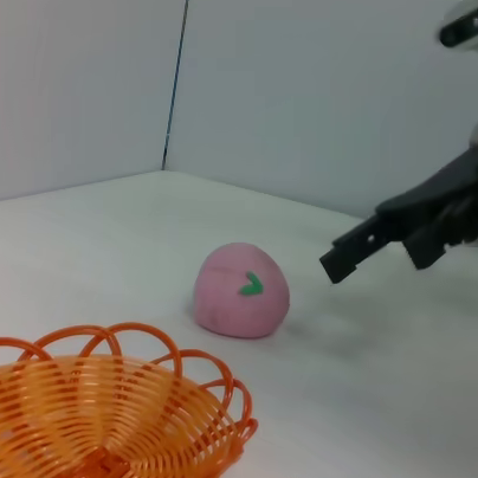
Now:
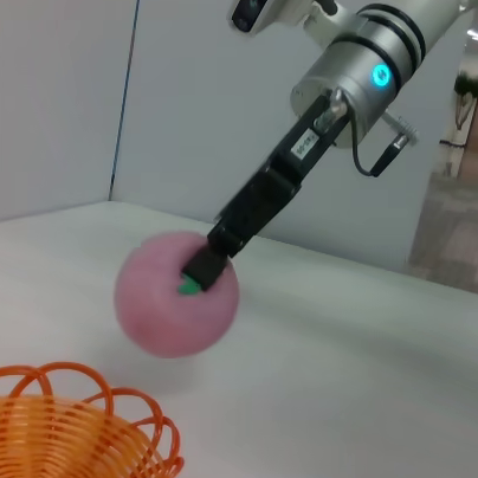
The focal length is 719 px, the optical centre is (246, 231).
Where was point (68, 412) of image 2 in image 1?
[136, 372]
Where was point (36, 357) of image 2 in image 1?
[98, 321]
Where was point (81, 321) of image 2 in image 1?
[140, 286]
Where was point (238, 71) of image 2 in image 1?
[293, 36]
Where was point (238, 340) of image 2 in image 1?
[298, 307]
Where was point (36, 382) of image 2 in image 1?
[105, 342]
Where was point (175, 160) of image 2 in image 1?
[228, 129]
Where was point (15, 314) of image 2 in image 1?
[76, 278]
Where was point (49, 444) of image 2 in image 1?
[118, 404]
